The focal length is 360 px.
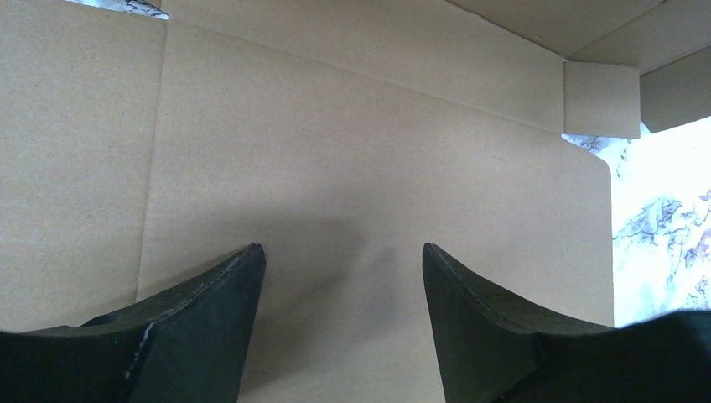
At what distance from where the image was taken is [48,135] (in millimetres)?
121

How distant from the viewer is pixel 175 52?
5.59 inches

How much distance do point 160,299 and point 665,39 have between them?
0.323 m

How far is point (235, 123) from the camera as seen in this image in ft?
0.496

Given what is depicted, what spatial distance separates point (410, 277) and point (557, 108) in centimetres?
17.3

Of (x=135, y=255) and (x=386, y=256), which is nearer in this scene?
(x=135, y=255)

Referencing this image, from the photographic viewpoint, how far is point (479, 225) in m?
0.213

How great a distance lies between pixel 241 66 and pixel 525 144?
0.182 metres

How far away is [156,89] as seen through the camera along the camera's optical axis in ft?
0.452

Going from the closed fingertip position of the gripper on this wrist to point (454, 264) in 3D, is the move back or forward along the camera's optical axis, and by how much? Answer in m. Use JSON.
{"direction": "back", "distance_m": 0.030}

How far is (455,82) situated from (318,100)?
90 millimetres

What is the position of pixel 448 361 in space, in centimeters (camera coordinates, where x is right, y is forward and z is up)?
(2.7, 10.7, -4.6)

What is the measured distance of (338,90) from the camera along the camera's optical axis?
0.175m

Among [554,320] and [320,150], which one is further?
[320,150]

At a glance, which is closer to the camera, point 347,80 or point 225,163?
point 225,163

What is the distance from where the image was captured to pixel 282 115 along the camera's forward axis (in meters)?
0.161

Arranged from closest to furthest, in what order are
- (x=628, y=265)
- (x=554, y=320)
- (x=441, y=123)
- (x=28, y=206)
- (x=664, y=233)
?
(x=554, y=320)
(x=28, y=206)
(x=441, y=123)
(x=628, y=265)
(x=664, y=233)

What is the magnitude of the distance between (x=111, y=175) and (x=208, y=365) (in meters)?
0.081

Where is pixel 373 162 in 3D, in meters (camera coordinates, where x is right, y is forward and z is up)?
(0.007, 0.182, 0.022)

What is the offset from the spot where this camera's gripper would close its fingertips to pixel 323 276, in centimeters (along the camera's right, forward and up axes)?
(-0.9, 1.5, -1.3)

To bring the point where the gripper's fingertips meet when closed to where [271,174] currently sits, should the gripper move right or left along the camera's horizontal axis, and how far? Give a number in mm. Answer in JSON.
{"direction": "left", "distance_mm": 31}

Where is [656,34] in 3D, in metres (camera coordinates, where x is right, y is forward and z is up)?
(0.195, 0.236, 0.112)

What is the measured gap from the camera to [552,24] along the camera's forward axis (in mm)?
233

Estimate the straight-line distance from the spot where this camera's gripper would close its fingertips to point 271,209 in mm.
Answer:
36

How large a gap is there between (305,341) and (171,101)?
0.113 metres

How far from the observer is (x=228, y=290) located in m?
0.108

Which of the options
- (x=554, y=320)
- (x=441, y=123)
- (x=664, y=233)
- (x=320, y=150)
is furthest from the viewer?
(x=664, y=233)
